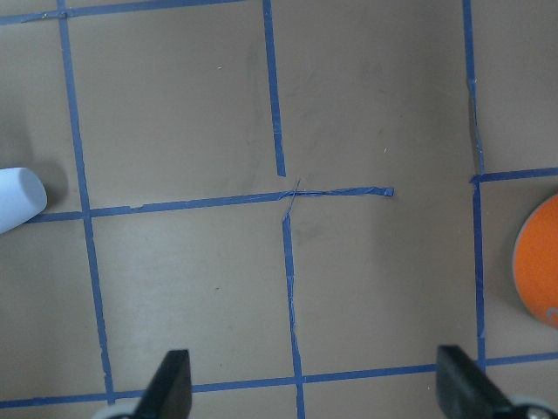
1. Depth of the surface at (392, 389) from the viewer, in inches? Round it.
21 inches or so.
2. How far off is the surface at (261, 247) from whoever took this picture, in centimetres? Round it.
Approximately 50 centimetres.
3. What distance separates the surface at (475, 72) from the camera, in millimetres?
483 millimetres or so.
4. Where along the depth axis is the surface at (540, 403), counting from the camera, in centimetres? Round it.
53 centimetres from the camera.
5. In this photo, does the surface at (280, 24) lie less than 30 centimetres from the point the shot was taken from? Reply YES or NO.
NO
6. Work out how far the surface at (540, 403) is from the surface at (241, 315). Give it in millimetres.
Around 409 millimetres, point to point.
